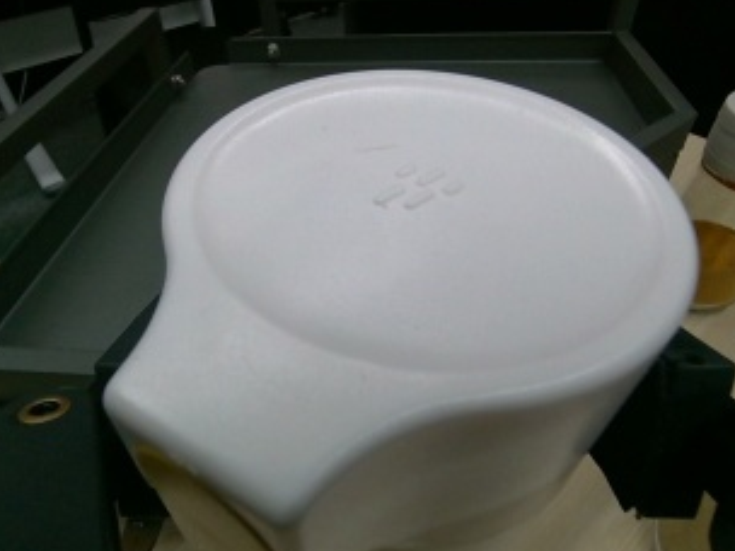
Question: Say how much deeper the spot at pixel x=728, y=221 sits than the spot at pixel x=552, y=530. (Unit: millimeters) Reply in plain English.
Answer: It's 61 mm farther away.

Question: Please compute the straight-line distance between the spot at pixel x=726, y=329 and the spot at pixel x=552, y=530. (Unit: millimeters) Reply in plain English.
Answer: About 187 mm.

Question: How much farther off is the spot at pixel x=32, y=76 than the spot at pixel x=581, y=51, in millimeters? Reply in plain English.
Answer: The spot at pixel x=32, y=76 sits 1945 mm further back.

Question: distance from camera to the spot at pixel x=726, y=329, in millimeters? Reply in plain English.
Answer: About 339 mm.

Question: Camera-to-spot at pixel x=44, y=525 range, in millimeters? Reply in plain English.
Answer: It's about 50 mm away.

